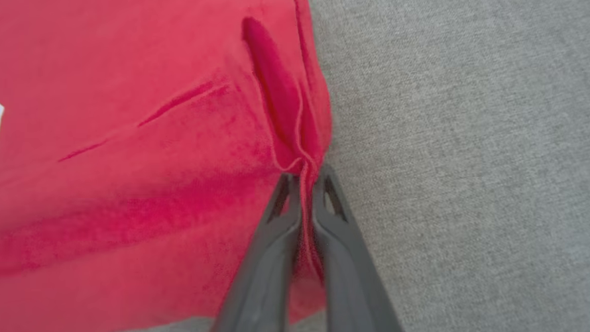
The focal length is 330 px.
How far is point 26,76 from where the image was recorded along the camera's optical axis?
0.163m

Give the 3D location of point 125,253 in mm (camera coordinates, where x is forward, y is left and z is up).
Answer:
(136, 68, -35)

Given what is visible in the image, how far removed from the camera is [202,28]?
0.153m

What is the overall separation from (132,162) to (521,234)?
15.2 cm

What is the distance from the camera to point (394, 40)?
137mm

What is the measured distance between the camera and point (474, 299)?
10.9 centimetres

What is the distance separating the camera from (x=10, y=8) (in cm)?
17.9

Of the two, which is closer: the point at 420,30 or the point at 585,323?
the point at 585,323

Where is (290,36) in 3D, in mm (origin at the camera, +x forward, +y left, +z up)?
(137, 2, 54)

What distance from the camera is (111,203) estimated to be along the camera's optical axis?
137 mm

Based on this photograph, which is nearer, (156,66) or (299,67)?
(299,67)

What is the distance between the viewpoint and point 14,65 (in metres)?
0.166

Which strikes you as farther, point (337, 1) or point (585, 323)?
point (337, 1)

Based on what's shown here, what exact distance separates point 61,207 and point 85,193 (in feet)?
0.040

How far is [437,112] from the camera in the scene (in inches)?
4.96

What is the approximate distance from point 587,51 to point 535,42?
0.072ft

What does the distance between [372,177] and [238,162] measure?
0.173ft

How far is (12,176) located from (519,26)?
0.230 meters

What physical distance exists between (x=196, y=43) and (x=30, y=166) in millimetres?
91

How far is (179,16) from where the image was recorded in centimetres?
15.8

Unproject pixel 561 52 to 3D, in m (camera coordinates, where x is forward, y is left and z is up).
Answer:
(0.126, -0.112, 0.048)
